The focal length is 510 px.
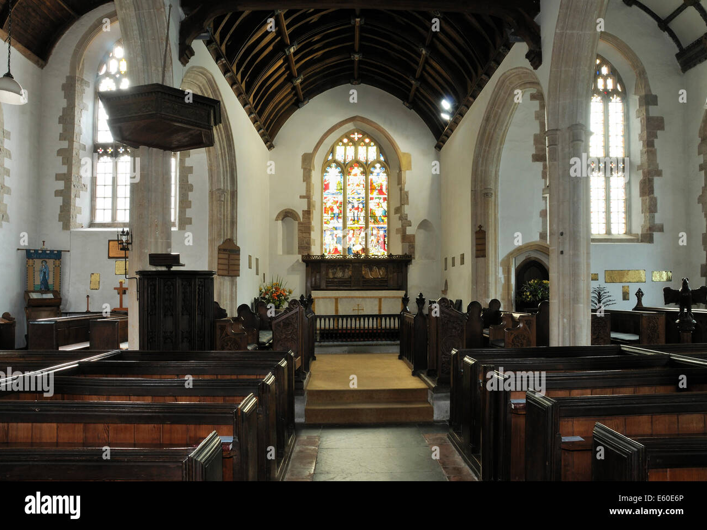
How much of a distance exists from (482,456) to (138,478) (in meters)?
2.40

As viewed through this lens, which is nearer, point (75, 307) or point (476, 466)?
point (476, 466)

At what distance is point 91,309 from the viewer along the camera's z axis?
9.48m

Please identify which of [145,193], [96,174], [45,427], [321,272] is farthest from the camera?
[321,272]

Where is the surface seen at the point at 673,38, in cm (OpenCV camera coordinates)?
(627, -443, 991)

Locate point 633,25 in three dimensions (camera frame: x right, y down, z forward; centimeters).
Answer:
(557, -476, 1006)

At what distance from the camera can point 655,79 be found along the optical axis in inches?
398

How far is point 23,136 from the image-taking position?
8998 millimetres

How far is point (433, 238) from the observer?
13.2m

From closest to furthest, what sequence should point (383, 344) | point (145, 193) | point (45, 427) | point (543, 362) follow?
point (45, 427)
point (543, 362)
point (145, 193)
point (383, 344)

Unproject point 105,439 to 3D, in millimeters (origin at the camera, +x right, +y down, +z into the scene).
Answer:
(-1049, 740, 2144)

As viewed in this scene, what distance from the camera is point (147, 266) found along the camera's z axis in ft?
18.7

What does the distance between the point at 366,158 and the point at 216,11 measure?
7300 millimetres

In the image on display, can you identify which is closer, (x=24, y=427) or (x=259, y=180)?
(x=24, y=427)

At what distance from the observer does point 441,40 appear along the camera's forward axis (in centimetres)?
945

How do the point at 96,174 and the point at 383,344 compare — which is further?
the point at 96,174

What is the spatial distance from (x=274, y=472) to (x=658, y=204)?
9.77 metres

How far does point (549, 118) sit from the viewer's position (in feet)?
20.7

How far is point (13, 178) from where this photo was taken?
872cm

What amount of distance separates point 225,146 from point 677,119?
8884 mm

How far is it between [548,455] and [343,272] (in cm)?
1038

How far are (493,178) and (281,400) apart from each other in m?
7.40

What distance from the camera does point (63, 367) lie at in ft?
9.93
